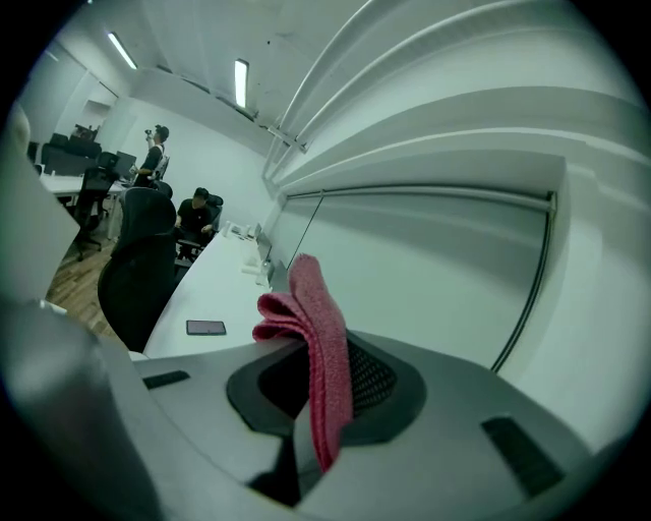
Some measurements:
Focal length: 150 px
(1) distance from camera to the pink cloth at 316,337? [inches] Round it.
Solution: 3 inches
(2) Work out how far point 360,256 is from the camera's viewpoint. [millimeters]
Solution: 907 millimeters
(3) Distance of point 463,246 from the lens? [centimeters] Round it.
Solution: 46 centimeters
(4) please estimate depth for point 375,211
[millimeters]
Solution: 912 millimeters
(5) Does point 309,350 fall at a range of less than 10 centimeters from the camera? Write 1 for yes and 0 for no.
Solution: 1
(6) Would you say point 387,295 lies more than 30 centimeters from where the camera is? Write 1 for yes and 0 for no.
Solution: 1
